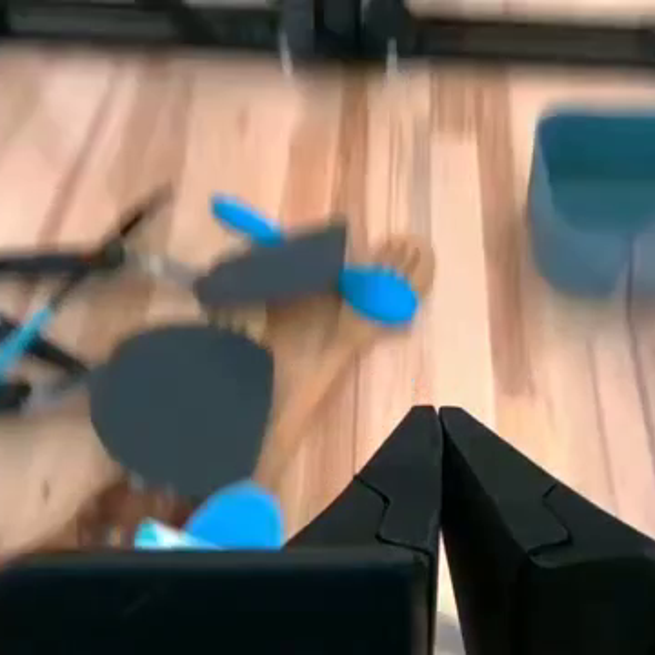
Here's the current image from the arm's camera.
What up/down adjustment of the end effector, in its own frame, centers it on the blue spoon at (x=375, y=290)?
down by 0.074m
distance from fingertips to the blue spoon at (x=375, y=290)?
0.345m
